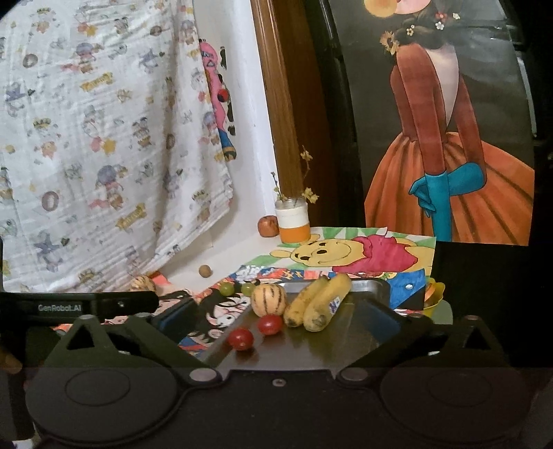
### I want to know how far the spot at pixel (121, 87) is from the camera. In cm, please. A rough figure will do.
38 centimetres

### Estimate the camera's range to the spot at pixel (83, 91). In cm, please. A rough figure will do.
32 centimetres

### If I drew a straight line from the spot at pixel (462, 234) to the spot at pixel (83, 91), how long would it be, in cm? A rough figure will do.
103 centimetres

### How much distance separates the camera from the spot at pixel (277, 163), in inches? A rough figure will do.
28 inches

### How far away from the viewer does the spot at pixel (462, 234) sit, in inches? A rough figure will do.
26 inches

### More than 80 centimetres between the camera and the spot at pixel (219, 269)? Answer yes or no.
no

